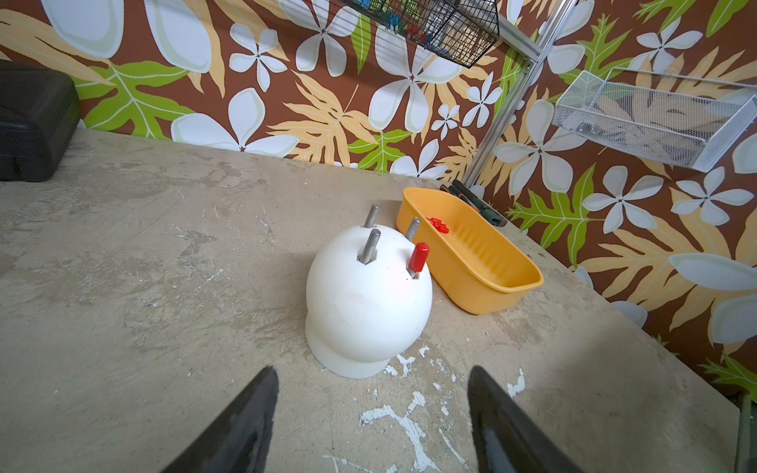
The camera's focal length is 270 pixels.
> Identify whether the orange tray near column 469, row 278 is left or right of the gripper in the image.
Looks like right.
> how far ahead along the gripper direction is the orange tray
Roughly 224 mm ahead of the tips.
